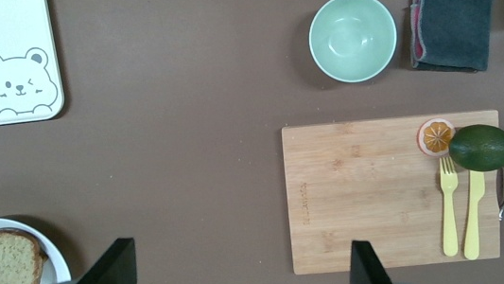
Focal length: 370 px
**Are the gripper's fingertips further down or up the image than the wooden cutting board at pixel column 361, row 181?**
Down.

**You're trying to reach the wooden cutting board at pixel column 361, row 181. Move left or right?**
Right.

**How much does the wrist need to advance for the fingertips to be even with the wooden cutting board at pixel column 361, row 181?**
~390 mm.

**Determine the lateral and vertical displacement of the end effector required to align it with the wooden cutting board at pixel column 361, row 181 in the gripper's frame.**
Right: 154 mm / down: 86 mm.

